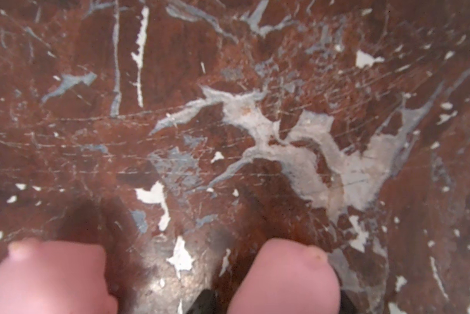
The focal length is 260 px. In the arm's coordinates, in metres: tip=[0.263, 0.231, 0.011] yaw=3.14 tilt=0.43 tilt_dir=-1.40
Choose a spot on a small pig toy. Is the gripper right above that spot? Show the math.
Small pig toy: pixel (282, 313)
Where the gripper would land: (265, 303)
Offset right in the picture ≈ 0.007 m
Offset up in the picture ≈ 0.005 m (measured in the arm's xy plane; from this camera angle, the point appears below the landing spot)
Picture right, in the arm's axes = (cos(yaw), sin(yaw)) = (cos(3.14), sin(3.14)) = (-1.000, 0.002)
Picture up, in the arm's axes = (-sin(yaw), cos(yaw)) = (-0.002, -1.000)
Move = offset right × picture right + offset up × picture up = 0.007 × (-1.000, 0.002) + 0.005 × (-0.002, -1.000) = (-0.007, -0.005) m
Target = tip + move = (0.263, 0.231) + (-0.007, -0.005) = (0.256, 0.226) m
Length of the move = √((-0.007)² + (-0.005)²) = 0.009 m
Lined up (within 0.02 m)? 0.009 < 0.02, so yes
